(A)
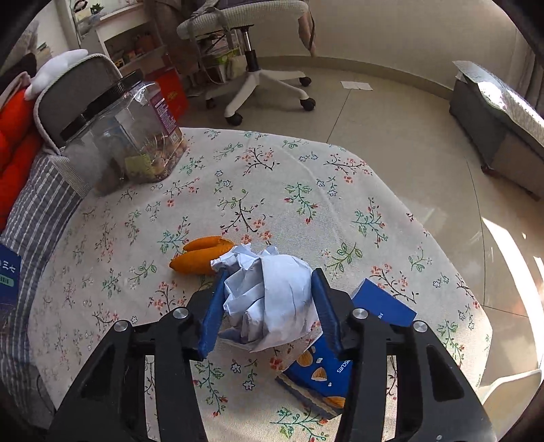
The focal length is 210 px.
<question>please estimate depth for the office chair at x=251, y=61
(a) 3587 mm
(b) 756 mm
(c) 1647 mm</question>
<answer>b</answer>
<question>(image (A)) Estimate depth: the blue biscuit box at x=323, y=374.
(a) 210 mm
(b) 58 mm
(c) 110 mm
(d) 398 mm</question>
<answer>c</answer>
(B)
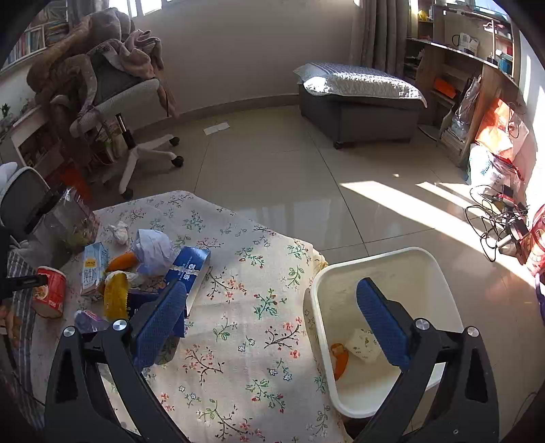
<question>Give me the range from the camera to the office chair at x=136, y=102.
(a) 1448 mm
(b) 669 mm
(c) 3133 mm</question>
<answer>b</answer>
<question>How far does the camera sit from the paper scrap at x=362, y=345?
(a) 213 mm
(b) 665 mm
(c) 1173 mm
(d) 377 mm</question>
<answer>d</answer>
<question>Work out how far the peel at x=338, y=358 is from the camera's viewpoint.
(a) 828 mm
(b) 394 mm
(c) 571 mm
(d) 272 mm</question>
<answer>b</answer>
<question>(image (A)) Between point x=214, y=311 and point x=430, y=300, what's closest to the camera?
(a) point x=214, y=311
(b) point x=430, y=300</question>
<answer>a</answer>
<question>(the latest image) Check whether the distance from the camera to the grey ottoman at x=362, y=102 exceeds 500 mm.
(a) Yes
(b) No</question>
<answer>a</answer>
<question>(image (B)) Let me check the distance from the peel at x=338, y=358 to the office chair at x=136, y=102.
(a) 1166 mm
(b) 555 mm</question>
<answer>a</answer>
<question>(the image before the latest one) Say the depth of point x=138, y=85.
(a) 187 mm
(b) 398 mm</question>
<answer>a</answer>
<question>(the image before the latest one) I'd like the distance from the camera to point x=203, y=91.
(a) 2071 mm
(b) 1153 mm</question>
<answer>b</answer>
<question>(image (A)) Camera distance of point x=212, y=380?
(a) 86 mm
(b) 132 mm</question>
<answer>b</answer>
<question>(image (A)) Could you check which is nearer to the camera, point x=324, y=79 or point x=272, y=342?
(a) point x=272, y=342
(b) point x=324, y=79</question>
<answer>a</answer>
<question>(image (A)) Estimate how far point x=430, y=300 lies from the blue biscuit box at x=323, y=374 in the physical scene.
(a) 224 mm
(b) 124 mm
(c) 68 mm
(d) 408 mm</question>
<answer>b</answer>
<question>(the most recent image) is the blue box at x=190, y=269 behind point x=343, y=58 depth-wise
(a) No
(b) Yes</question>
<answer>a</answer>
